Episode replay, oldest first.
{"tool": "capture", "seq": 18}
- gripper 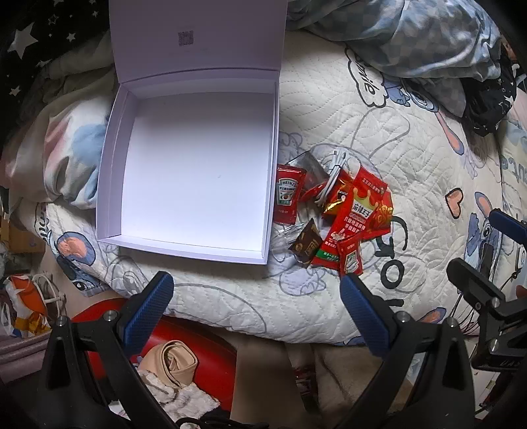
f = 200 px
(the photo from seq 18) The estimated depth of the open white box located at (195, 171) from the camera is 26 cm.
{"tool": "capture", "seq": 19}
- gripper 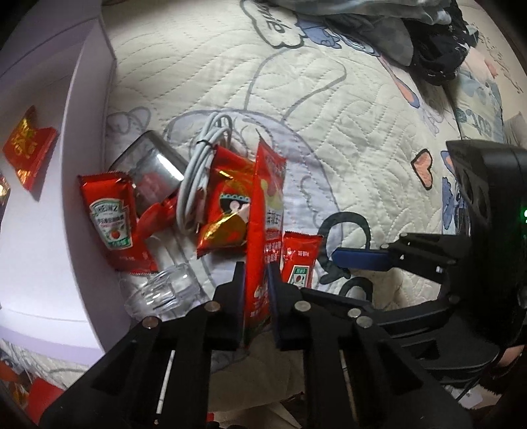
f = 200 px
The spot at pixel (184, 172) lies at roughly 13 cm from the camera.
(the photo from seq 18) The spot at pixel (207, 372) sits 40 cm from the camera.
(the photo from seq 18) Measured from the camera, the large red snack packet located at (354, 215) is 25 cm away.
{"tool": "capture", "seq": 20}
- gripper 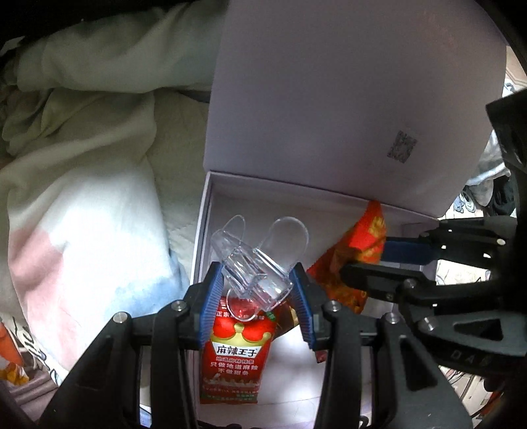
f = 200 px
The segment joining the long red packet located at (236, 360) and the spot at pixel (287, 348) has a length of 6 cm.
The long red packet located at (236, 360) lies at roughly 12 cm from the camera.
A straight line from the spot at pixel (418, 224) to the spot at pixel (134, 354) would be 27 cm long.
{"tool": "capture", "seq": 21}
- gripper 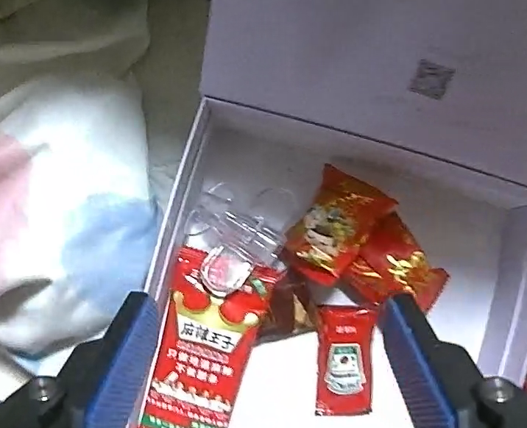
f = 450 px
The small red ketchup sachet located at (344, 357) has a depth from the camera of 26 cm.
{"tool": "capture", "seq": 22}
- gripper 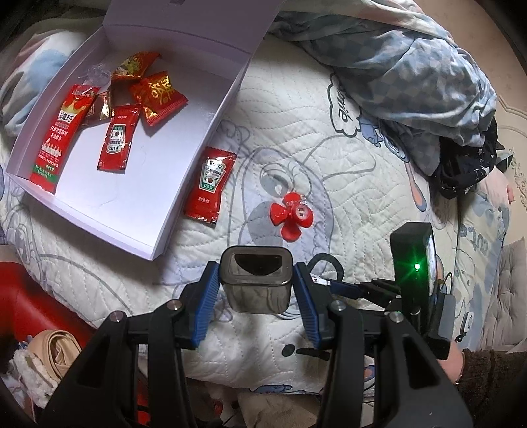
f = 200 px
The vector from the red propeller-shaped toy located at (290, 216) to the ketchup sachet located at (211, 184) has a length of 9 cm.
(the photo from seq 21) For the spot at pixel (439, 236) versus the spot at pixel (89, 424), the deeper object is the spot at pixel (439, 236).
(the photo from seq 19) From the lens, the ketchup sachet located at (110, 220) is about 10 cm away.
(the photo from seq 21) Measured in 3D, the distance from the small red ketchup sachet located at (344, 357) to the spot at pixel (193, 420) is 10 cm.
